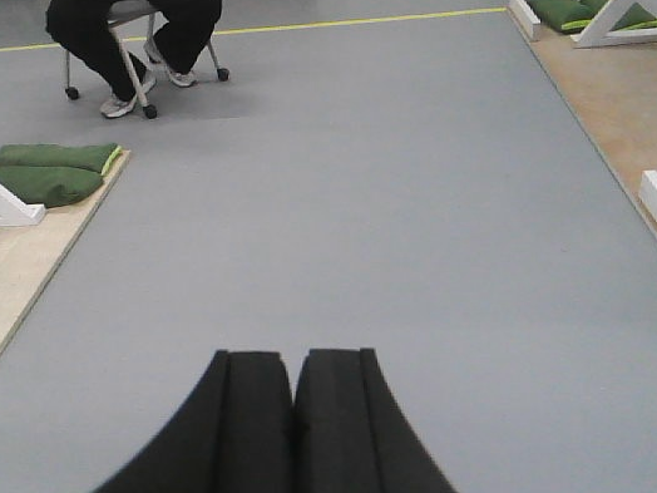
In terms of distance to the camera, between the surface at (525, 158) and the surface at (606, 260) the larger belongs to the surface at (525, 158).
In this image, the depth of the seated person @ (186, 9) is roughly 2.36 meters.
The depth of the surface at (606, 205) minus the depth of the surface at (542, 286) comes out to 0.25 meters.
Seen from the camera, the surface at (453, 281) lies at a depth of 1.51 meters.
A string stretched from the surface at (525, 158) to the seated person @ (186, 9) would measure 1.38 meters.
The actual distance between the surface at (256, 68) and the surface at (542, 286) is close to 1.85 meters.
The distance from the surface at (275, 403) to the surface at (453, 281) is 1.43 meters.
